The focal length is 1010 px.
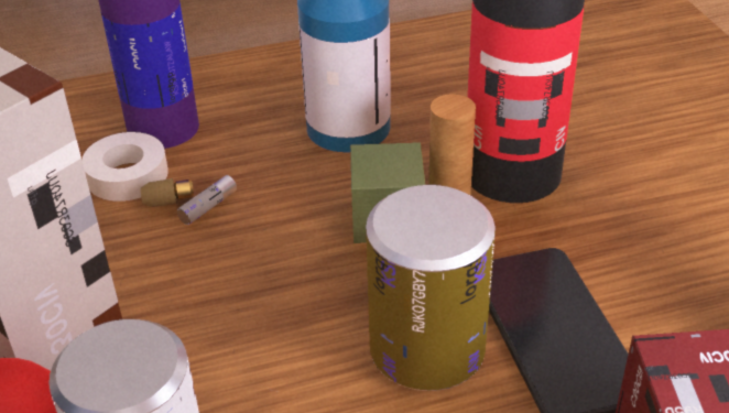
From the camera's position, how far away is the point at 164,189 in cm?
75.3

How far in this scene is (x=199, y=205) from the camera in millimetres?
746

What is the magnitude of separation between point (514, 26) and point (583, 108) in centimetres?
21.0

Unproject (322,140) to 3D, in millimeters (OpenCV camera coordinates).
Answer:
(-34, -53, 812)

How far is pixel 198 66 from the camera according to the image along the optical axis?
916 mm

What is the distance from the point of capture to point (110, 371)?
1.574 feet

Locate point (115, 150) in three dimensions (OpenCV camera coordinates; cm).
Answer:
(-19.7, -4.4, 79.5)

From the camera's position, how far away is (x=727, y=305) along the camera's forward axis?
67.1cm

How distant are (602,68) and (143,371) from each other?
1.846 feet

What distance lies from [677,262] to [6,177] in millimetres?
447

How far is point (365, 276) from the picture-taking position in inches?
27.58

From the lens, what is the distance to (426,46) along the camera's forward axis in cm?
93.3

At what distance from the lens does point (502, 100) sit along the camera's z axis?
2.306 ft

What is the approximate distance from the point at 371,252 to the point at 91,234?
0.17 m
